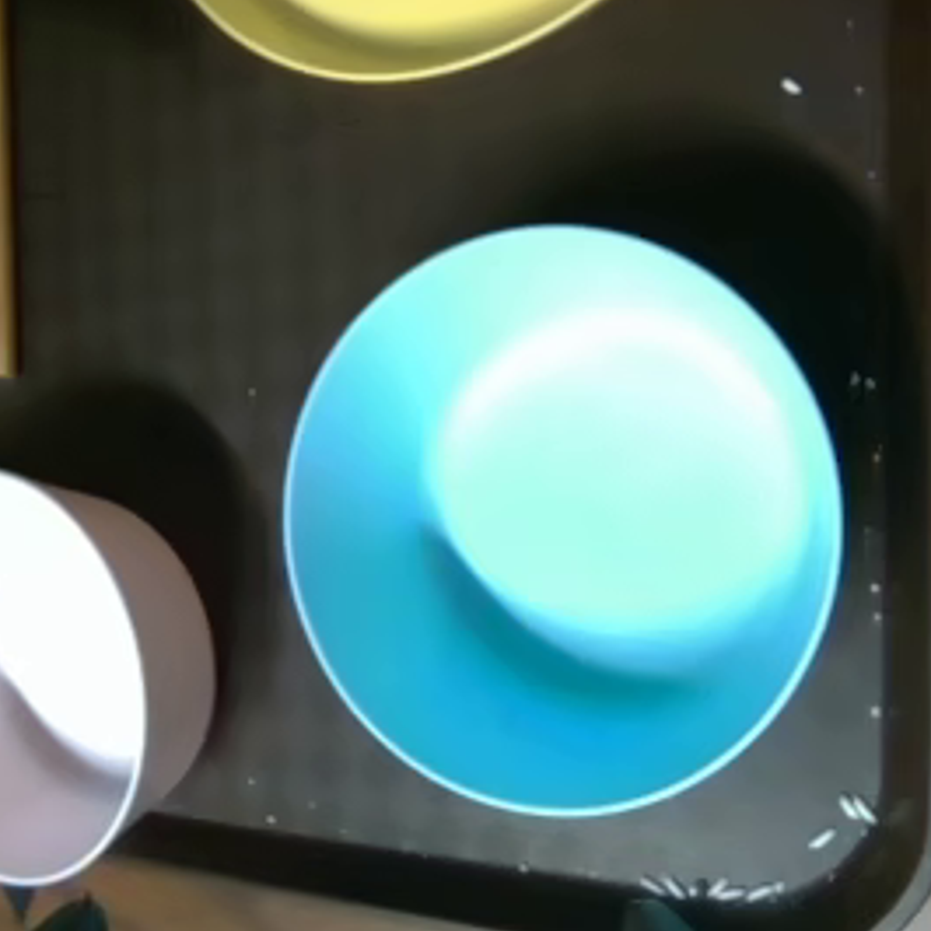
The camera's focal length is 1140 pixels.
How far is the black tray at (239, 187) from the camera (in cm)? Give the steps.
Real size ≈ 21.4 cm
Edge pixels: (472, 923), (479, 73)
Size in pixels = sqrt((479 - 472)^2 + (923 - 73)^2) = 850 px
Depth = focal length * real size / size in pixels = 1140 * 21.4 / 850 = 28.7 cm
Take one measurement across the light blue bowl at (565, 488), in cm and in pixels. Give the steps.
Real size ≈ 12.2 cm
Edge pixels: (563, 229), (563, 813)
Size in pixels = 813 - 229 = 584 px
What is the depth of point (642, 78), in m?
0.25
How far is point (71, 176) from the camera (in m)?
0.34
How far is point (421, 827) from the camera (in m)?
0.31
